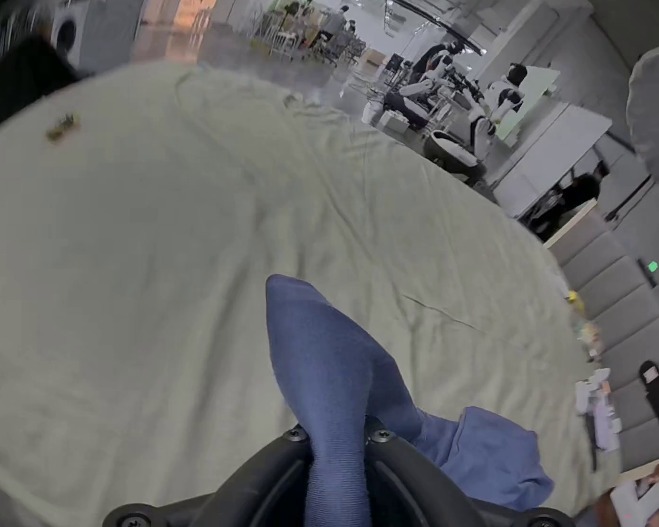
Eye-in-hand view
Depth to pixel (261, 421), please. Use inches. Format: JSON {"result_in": 8.1}
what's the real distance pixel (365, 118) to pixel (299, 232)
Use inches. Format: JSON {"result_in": 125.2}
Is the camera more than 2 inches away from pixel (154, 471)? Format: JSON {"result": true}
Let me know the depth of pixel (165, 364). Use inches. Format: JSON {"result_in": 8.0}
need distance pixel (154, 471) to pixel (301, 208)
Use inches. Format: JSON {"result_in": 14.9}
